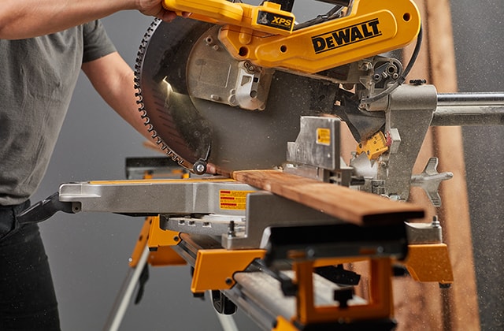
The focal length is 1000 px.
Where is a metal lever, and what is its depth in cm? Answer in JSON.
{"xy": [44, 210], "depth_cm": 161.0}
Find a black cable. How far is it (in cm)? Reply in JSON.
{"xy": [402, 75], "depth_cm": 162.9}
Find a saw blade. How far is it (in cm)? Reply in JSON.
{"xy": [213, 119], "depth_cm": 170.2}
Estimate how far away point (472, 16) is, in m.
2.305
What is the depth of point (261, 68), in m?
1.651
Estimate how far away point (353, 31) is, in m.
1.610
